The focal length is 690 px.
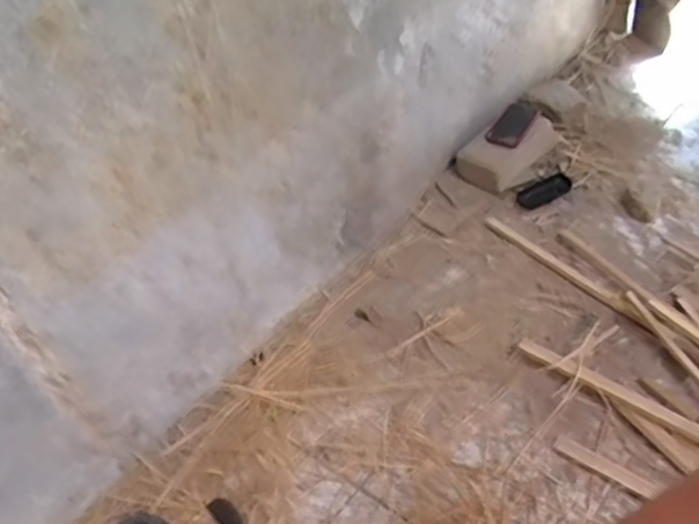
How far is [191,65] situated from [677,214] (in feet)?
2.989

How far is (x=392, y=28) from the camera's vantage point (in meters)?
1.145

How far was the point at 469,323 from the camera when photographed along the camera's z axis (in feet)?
3.783

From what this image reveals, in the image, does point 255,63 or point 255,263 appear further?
point 255,263

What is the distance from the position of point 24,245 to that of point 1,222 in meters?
0.038

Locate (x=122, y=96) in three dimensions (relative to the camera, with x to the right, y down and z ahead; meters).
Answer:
(-0.248, -0.180, 0.820)

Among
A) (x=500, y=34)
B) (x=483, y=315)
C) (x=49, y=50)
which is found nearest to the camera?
(x=49, y=50)

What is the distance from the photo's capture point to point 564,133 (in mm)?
1446

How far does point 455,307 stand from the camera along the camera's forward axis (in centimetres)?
117.3

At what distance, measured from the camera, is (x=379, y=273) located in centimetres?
128.9

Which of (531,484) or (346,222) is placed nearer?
(531,484)

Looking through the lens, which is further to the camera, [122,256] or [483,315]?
[483,315]

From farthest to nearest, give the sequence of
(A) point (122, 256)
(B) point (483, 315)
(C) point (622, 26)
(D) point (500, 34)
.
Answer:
(C) point (622, 26)
(D) point (500, 34)
(B) point (483, 315)
(A) point (122, 256)

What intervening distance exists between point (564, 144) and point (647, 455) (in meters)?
0.723

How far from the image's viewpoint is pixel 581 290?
3.828 feet

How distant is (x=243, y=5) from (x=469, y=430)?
2.162ft

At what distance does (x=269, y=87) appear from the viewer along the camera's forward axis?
39.00 inches

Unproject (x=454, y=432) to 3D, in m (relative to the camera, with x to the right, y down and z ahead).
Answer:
(0.160, 0.259, 1.016)

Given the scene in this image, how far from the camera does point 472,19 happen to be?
133.5 centimetres

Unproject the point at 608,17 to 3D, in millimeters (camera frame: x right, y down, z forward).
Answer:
(669, -625, 1778)

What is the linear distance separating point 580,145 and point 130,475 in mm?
1061

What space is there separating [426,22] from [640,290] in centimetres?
58.2

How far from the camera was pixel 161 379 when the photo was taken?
3.385 ft
